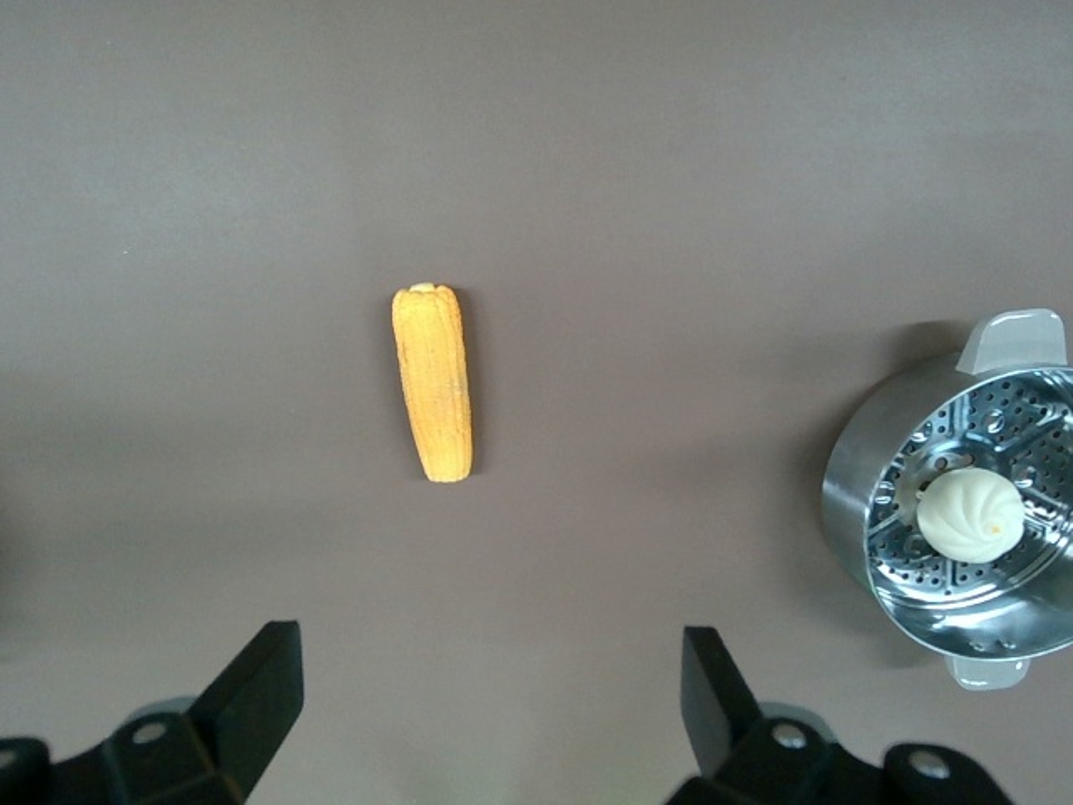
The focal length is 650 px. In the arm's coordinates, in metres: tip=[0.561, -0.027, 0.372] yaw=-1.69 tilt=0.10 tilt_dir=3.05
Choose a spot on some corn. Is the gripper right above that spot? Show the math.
Corn: at (426, 317)
Spot straight below the gripper: (521, 379)
Gap right in the image ≈ -0.067 m
Gap up in the image ≈ 0.054 m
Image right, in the arm's axes = (cos(yaw), sin(yaw)) = (cos(-1.69), sin(-1.69)) = (-0.119, -0.993)
Image up, in the arm's axes = (-sin(yaw), cos(yaw)) = (0.993, -0.119)
Move = gap right × image right + gap up × image up = -0.067 × (-0.119, -0.993) + 0.054 × (0.993, -0.119) = (0.062, 0.060) m
Target = tip + move = (0.561, -0.027) + (0.062, 0.060) = (0.623, 0.033) m
Length of the move = √(0.062² + 0.060²) = 0.086 m
Lined up (within 0.02 m)? 0.086 ≥ 0.02, so no
